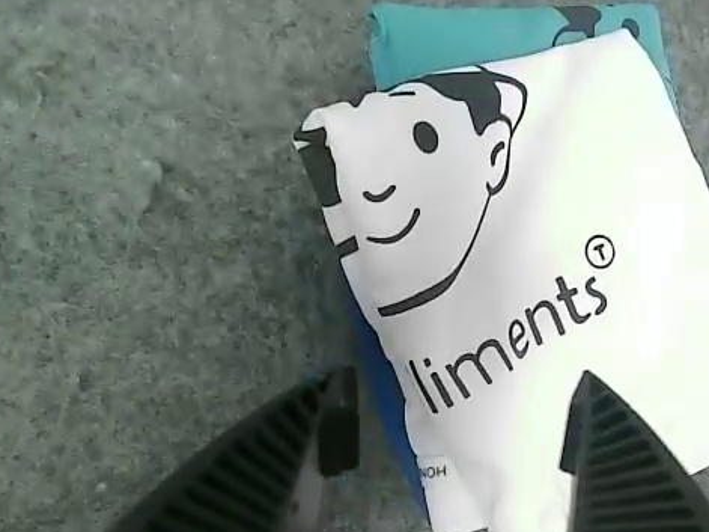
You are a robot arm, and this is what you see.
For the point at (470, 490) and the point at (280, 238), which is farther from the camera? the point at (280, 238)
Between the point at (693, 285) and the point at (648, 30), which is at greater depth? the point at (648, 30)
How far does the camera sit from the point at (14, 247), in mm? 244mm
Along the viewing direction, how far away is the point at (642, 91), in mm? 252mm
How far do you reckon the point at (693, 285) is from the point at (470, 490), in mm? 108mm
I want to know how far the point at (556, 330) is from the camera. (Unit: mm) 225mm
